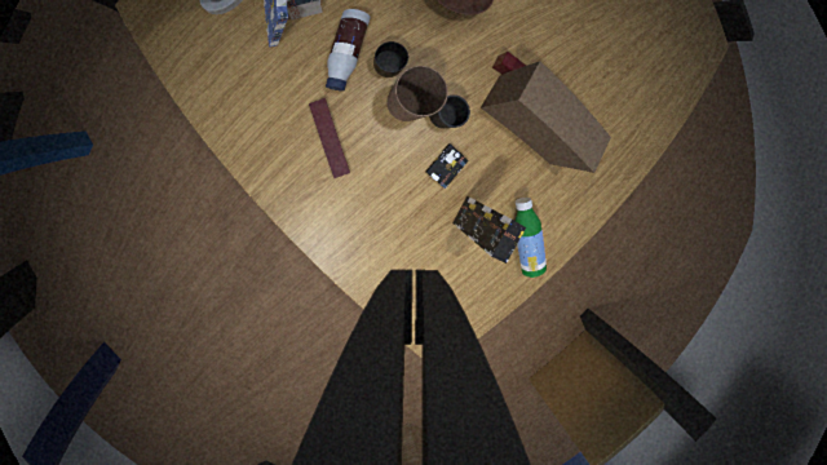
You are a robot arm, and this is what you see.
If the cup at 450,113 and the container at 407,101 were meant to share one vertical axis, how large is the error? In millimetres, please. 63 mm
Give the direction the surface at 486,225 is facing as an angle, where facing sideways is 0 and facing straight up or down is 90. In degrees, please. 0°
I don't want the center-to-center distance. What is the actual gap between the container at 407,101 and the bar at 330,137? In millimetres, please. 87 mm
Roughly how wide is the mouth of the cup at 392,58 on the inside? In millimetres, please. 47 mm
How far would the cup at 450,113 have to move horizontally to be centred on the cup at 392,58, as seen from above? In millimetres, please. 121 mm
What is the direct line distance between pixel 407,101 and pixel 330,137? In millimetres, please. 133 mm
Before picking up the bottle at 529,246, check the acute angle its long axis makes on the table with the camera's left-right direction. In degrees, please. 71°
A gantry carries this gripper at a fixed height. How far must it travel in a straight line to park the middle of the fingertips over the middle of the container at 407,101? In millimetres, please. 124 mm
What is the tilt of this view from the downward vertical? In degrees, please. 21°
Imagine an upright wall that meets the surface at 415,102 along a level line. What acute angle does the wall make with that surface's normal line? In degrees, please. 0°
